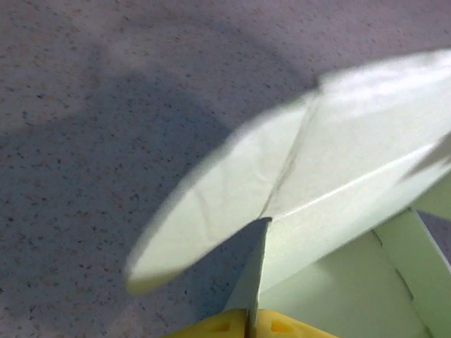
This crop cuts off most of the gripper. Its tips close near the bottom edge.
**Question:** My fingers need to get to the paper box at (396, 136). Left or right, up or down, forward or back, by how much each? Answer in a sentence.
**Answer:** 3.7 centimeters right, 5.0 centimeters up and 1.6 centimeters forward to get there.

